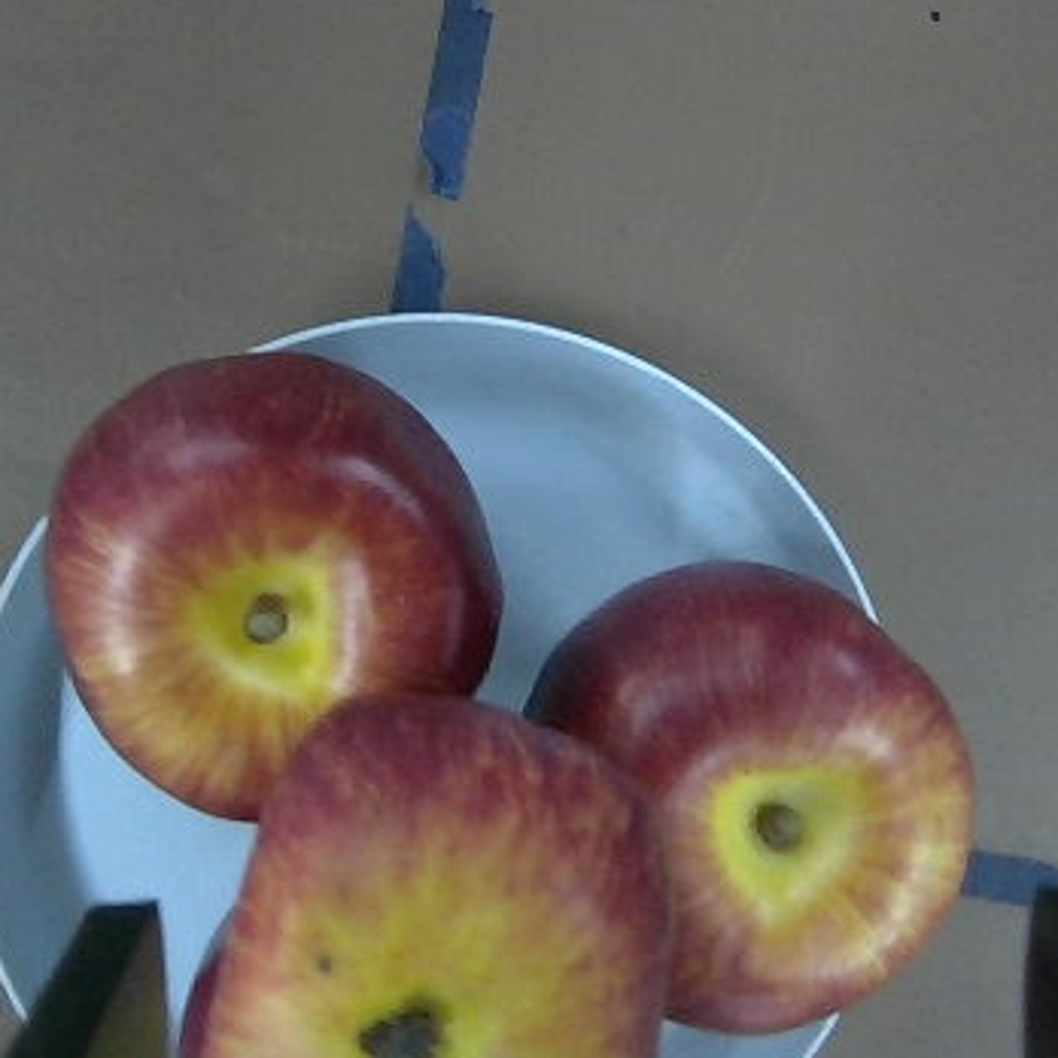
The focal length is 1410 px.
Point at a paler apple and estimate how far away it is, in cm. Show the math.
Position in the image: (433, 974)
Opposite edges: (229, 922), (670, 922)
Apparent size = 670 - 229 = 441 px
Physical size ≈ 5.4 cm
Depth = focal length * physical size / apparent size = 1410 * 5.4 / 441 = 17.3 cm
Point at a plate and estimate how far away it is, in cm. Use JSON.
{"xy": [615, 472], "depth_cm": 28.3}
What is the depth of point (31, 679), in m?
0.276
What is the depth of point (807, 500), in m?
0.269
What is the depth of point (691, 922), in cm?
22.1
